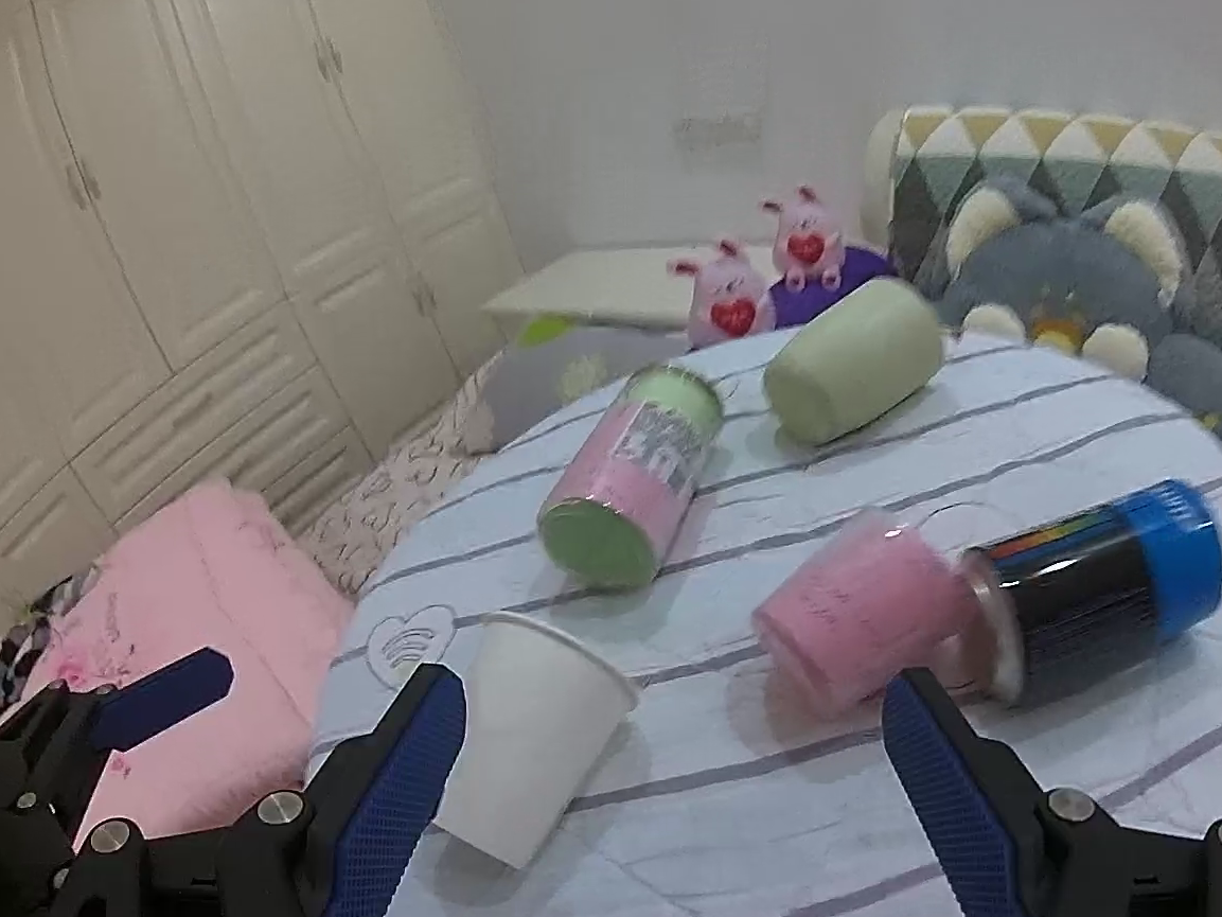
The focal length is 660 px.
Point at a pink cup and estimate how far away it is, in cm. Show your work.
Pixel: (868, 610)
Endpoints: (791, 681), (934, 549)
Size in pixels = √((934 − 791)² + (681 − 549)²) = 195 px
Real size ≈ 7.3 cm
Distance from the camera = focal length × real size / size in pixels = 660 × 7.3 / 195 = 24.7 cm
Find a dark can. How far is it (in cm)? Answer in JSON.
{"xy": [1080, 595], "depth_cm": 20.0}
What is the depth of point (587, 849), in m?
0.233
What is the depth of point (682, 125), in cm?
138.8
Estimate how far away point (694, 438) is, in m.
0.367
